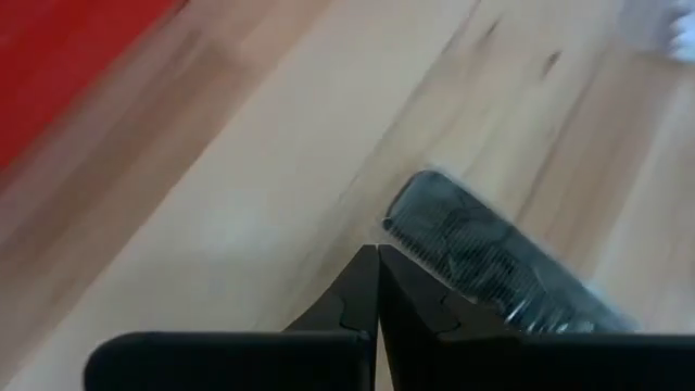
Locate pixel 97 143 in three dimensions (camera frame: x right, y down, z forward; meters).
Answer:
(-0.074, -0.016, 0.101)

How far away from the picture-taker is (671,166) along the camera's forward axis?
0.13m

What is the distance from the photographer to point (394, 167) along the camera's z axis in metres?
0.11

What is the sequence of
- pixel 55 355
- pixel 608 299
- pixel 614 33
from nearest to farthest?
pixel 55 355, pixel 608 299, pixel 614 33

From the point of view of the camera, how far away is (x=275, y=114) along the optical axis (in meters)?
0.11

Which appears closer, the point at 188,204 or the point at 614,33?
the point at 188,204

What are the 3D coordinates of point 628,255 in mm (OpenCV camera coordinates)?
(94, 19, 118)

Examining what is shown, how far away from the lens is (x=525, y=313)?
0.11 m

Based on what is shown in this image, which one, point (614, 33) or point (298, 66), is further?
point (614, 33)

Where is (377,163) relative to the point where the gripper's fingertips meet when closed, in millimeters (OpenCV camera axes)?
(-1, -30, 2)

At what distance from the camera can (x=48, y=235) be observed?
9.5cm

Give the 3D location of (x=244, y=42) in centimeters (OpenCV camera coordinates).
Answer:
(-3.4, -5.1, 11.5)

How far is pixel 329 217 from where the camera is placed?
4.18 inches

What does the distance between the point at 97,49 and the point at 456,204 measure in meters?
0.12

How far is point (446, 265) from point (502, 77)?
70 millimetres

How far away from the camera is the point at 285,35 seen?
0.12 metres

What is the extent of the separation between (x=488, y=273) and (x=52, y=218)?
126mm

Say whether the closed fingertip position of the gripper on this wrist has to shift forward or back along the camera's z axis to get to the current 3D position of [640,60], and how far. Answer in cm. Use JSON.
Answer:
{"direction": "forward", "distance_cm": 2.6}

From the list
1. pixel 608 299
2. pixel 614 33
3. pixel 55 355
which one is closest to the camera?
pixel 55 355

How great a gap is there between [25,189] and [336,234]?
88mm

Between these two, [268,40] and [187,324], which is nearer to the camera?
[187,324]

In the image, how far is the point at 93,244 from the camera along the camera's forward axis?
96 millimetres

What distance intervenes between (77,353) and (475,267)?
0.11m

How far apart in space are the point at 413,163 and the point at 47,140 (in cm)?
10.8

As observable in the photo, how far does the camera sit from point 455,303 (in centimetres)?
6.7

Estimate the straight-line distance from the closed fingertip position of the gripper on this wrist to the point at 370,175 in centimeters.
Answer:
2.7

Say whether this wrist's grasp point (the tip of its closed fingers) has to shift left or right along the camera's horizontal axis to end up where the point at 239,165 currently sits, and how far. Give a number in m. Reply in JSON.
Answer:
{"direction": "left", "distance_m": 0.043}
